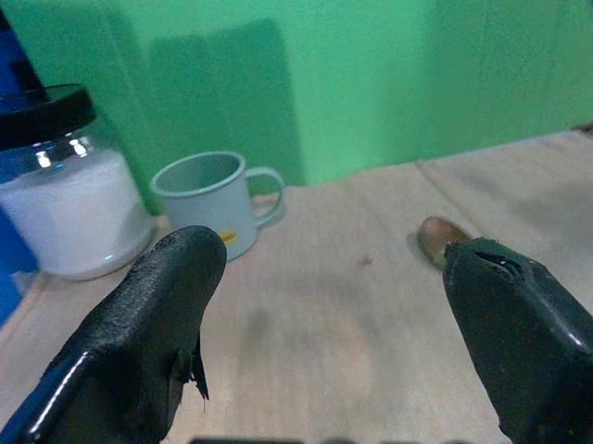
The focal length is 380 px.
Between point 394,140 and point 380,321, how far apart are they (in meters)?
0.25

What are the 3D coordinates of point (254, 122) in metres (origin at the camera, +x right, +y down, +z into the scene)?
(-0.049, -0.108, 0.410)

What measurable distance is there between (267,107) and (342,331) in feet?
0.82

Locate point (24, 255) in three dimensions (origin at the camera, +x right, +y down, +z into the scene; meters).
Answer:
(-0.263, 0.032, 0.360)

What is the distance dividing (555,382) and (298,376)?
205mm

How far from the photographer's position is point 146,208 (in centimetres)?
43.9

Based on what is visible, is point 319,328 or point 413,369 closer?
point 413,369

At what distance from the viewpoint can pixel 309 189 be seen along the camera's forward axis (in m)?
0.45

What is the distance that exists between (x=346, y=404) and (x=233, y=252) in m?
0.17

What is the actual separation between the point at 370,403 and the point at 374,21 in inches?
13.68

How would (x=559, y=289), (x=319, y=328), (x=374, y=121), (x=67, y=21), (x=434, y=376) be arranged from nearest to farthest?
(x=559, y=289) < (x=434, y=376) < (x=319, y=328) < (x=67, y=21) < (x=374, y=121)

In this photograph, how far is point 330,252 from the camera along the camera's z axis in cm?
34.8

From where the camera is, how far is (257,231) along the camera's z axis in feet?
1.25

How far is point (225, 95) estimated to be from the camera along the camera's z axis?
39.1 cm

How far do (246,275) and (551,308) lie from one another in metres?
0.29

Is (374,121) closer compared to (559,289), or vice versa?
(559,289)

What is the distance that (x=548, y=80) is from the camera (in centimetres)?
44.9

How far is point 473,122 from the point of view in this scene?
459mm

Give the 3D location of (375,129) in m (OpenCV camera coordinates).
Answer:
(0.089, -0.107, 0.441)

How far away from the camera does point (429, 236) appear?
1.072 feet

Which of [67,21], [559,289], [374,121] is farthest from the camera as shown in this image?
[374,121]

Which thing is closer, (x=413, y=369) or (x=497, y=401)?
(x=497, y=401)

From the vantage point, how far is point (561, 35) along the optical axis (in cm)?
42.1
